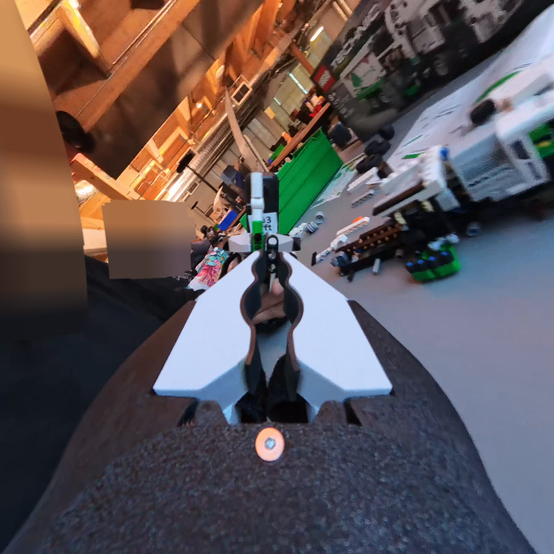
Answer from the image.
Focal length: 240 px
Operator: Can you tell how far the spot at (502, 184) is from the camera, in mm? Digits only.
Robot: 145
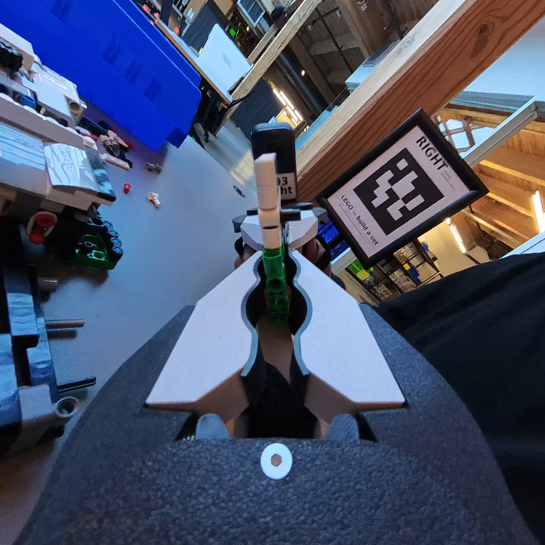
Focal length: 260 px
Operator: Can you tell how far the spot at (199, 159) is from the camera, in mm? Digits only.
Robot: 514
